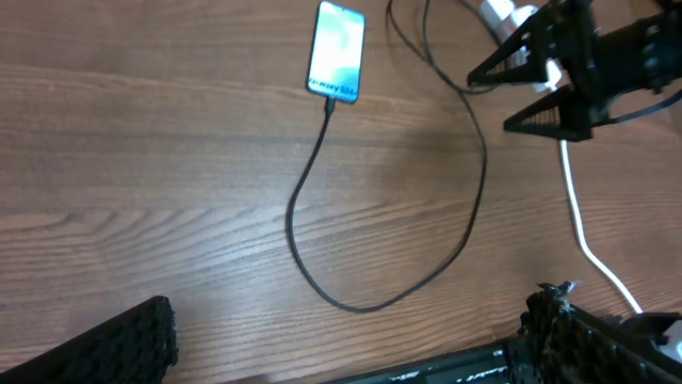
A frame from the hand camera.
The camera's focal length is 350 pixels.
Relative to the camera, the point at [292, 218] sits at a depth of 42 centimetres.
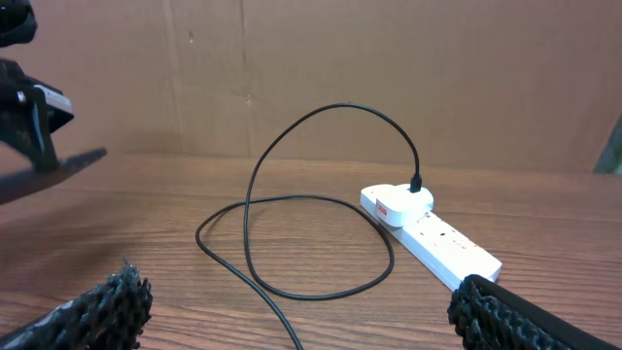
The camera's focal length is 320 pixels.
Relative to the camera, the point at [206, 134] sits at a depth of 63 centimetres.
